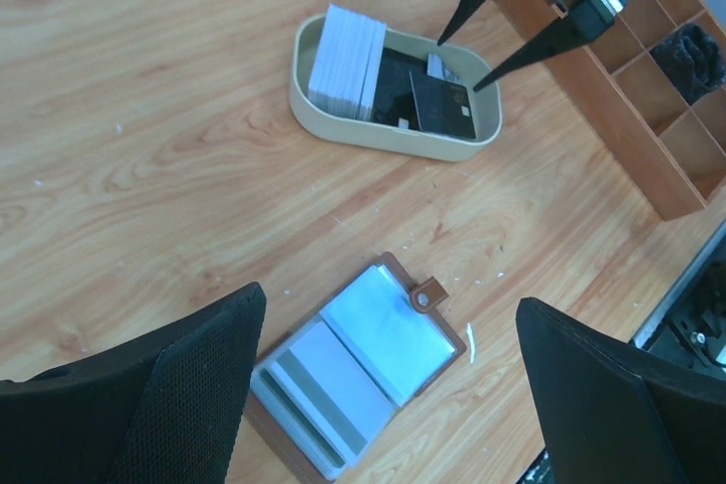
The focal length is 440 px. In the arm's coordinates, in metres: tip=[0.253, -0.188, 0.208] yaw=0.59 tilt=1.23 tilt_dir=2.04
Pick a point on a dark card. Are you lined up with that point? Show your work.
Dark card: pixel (442, 101)
Where the gripper would land if lowered vertically: (312, 349)
Offset right in the image ~ 0.099 m
Offset up in the image ~ 0.227 m
Image right, in the arm's axes = (cos(yaw), sin(yaw)) = (cos(0.59), sin(0.59)) = (0.831, 0.556)
Image up, in the arm's axes = (-sin(yaw), cos(yaw)) = (-0.556, 0.831)
Move = offset right * image right + offset up * image up = 0.099 * (0.831, 0.556) + 0.227 * (-0.556, 0.831) = (-0.044, 0.244) m
Target = tip + move = (0.253, -0.188) + (-0.044, 0.244) = (0.209, 0.056) m
Length of the move = sqrt((-0.044)**2 + 0.244**2) = 0.248 m
Lined up (within 0.02 m)? 0.248 >= 0.02, so no
